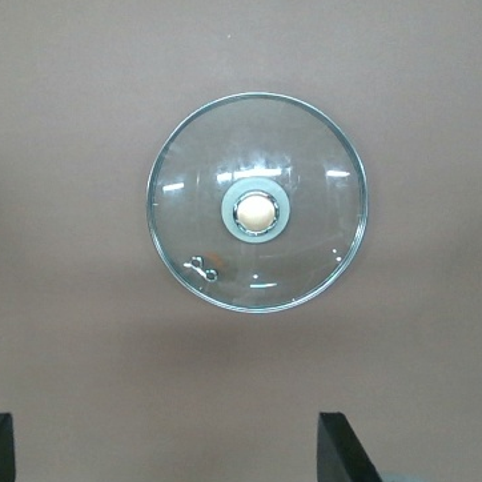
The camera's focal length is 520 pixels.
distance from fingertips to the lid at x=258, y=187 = 40 cm.
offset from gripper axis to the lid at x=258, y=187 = Right: 7 cm and up: 7 cm.
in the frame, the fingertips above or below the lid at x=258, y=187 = Below.
